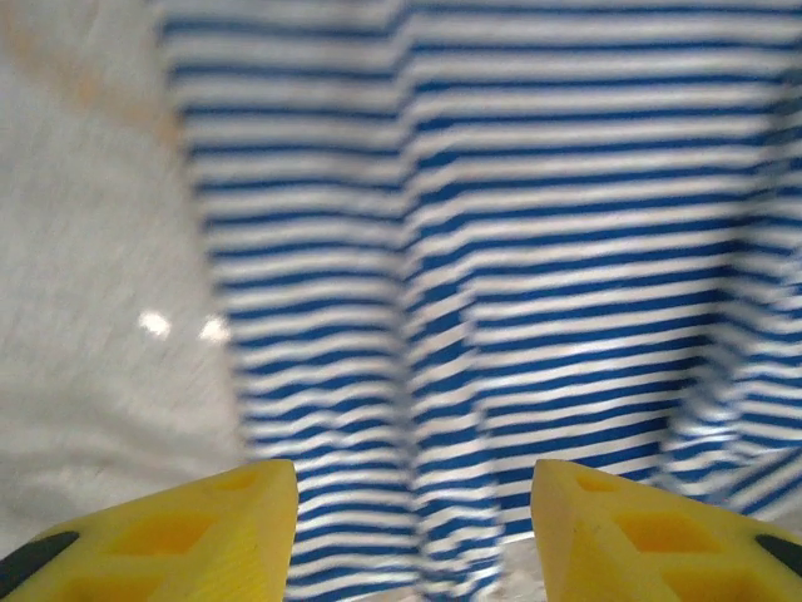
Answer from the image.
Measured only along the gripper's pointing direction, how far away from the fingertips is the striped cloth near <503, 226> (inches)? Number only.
3.4
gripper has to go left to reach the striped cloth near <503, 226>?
No.
